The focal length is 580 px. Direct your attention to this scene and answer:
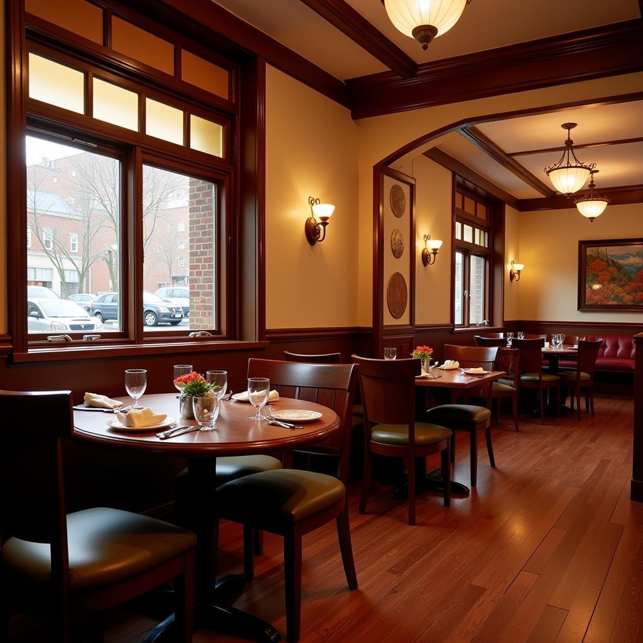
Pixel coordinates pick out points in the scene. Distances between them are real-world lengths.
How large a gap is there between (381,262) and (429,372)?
152 centimetres

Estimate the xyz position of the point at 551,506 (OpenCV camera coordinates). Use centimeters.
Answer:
(147, 118, 371)

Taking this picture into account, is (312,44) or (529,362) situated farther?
(529,362)

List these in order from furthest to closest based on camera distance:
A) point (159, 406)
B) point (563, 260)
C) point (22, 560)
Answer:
point (563, 260) → point (159, 406) → point (22, 560)

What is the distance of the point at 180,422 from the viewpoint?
212 cm

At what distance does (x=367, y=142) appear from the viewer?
17.2 ft

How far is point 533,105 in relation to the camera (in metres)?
4.41

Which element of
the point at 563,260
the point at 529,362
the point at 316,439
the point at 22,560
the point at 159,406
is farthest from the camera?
the point at 563,260

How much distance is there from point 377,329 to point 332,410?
9.70 feet

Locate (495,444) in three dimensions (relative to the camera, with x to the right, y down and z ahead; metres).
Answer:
(1.64, 1.16, 5.49)

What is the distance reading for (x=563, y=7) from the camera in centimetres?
375

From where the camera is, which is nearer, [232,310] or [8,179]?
[8,179]

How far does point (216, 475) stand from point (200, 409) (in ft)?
2.61

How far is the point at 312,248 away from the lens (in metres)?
4.71

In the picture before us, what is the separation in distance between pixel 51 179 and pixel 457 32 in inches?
115

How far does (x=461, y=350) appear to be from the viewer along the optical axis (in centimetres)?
471

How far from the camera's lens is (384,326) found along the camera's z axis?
5.47m

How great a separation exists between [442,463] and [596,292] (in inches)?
274

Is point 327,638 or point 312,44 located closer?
point 327,638

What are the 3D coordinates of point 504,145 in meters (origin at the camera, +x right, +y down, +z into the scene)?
(2.16, -2.07, 6.86)

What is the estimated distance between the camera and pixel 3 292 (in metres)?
2.68

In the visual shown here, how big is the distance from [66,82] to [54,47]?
171 millimetres

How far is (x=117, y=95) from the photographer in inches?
131
